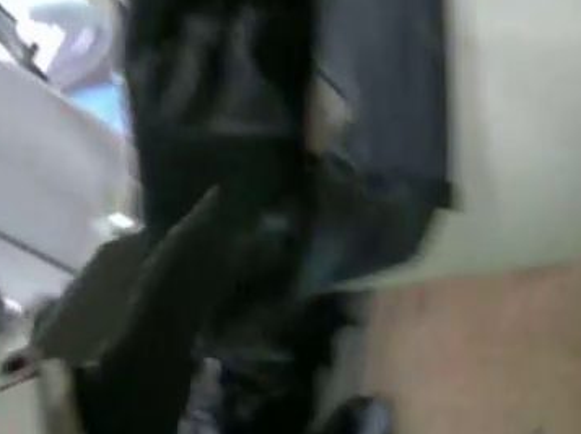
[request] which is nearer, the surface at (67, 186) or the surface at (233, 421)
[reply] The surface at (233, 421), by the look of it.
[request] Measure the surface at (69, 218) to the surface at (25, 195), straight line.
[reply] About 9.8 centimeters.
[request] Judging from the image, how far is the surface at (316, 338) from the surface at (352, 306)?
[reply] ~8.6 centimeters
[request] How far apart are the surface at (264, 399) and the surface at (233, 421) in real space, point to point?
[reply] 6.0 centimeters
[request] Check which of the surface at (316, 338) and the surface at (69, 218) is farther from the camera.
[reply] I'd go with the surface at (69, 218).
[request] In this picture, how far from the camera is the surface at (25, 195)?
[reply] Depth: 131.5 centimeters.
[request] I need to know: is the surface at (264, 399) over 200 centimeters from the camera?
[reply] No
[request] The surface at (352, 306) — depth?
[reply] Roughly 102.7 centimeters.
